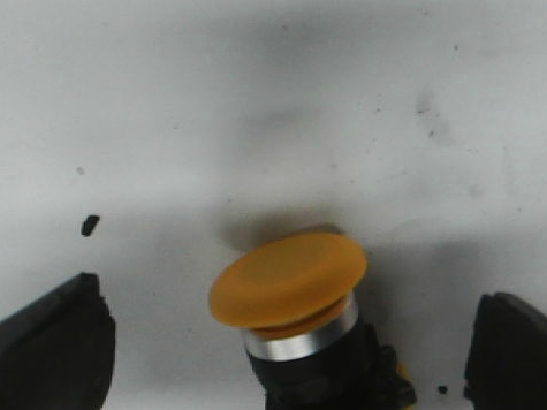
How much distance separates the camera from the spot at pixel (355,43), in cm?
~14.2 cm.

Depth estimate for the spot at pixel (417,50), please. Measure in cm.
~14.2 cm.

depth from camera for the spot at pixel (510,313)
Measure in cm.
~9.7 cm.

